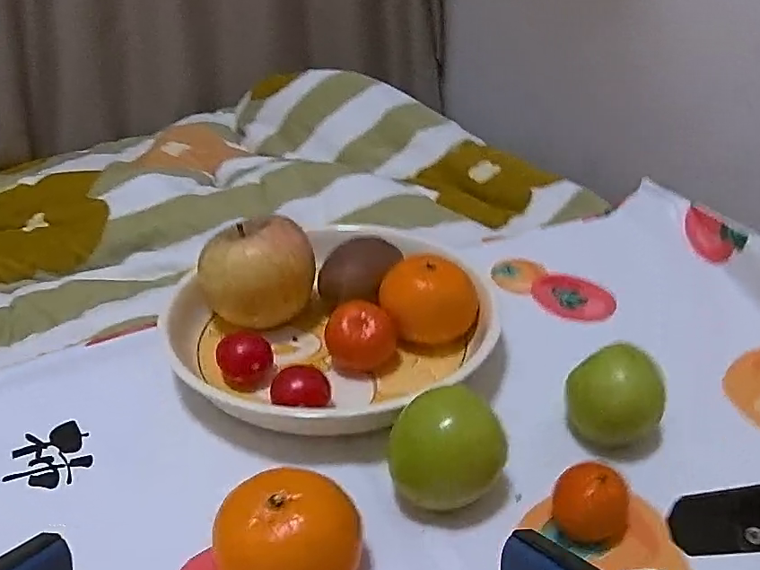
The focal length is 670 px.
[request] For a person facing the camera, which one is on their right, the large orange at (287, 526) or the apple at (447, 442)?
[reply] The large orange
[request] To crop the apple at (447, 442) out of this picture while leaving the large orange at (287, 526) in, which edge, left or right, should the crop come from?
[reply] Right
[request] Comparing closeness to the camera, which of these claims is a mistake: the kiwi at (357, 263) is nearer or the apple at (447, 442) is nearer?
[reply] The kiwi is nearer
